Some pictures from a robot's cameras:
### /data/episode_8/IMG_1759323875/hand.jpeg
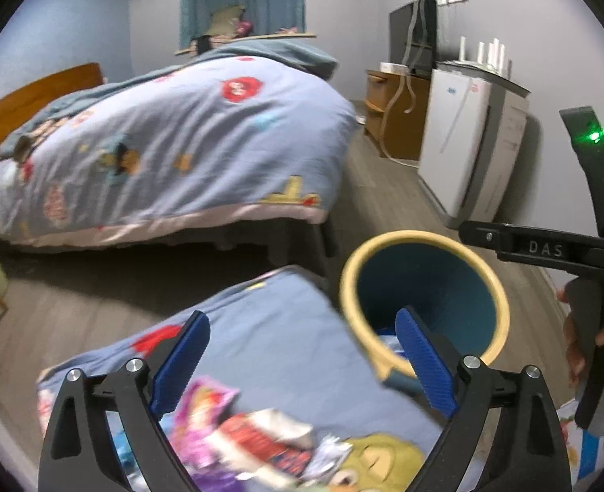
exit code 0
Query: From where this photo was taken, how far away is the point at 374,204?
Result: Roughly 954 mm from the viewpoint.
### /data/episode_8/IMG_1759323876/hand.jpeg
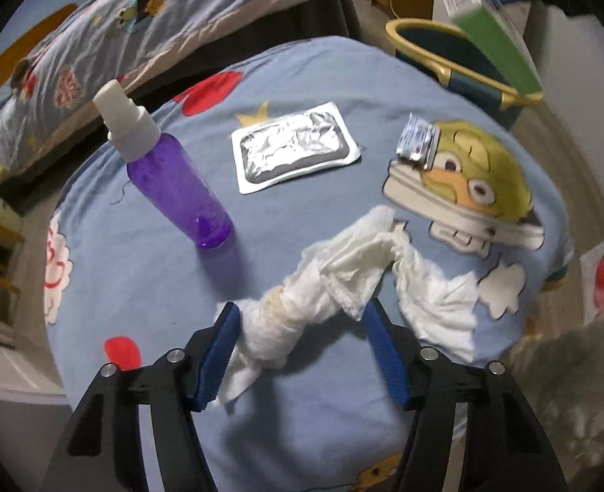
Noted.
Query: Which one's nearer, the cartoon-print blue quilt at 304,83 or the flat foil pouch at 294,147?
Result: It's the flat foil pouch.
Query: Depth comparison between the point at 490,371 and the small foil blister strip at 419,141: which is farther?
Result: Farther: the small foil blister strip at 419,141
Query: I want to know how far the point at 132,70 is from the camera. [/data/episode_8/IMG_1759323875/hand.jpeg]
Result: 2029 mm, roughly.
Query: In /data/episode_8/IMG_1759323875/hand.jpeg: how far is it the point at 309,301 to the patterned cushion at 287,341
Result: It's about 66 mm.
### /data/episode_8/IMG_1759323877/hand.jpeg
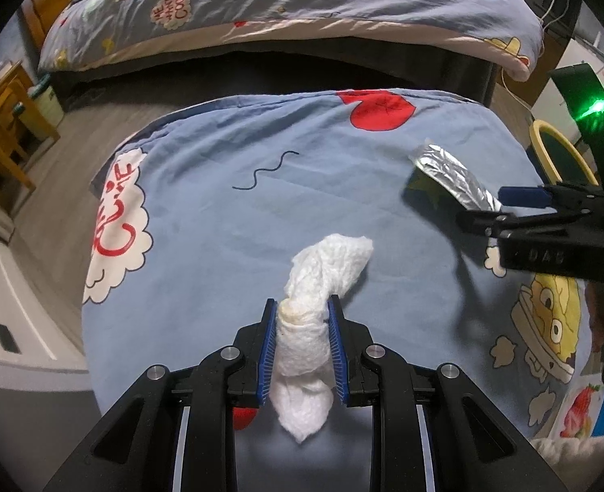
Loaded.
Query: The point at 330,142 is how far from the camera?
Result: The point at 330,142 sits about 206 mm away.
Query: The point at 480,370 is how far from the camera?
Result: 135 mm, roughly.
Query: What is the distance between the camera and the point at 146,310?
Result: Maybe 145 mm.
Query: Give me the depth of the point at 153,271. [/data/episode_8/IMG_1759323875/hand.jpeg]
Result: The camera is 691 mm from the point at 153,271.
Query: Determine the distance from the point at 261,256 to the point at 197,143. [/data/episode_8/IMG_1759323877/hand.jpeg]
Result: Estimated: 123 mm.
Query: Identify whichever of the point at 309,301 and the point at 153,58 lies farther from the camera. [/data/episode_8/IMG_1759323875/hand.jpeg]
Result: The point at 153,58 is deeper.
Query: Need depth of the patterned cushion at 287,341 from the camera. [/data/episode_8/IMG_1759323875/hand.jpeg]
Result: It's roughly 292 mm from the lens.
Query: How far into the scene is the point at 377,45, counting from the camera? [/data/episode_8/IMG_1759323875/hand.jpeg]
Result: Estimated at 2027 mm.
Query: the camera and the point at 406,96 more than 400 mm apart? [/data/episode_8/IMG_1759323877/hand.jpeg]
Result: nope
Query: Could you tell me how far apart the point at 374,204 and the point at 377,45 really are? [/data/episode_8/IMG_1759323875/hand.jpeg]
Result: Straight line: 2419 mm.
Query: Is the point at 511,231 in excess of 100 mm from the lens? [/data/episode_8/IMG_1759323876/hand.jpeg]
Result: yep
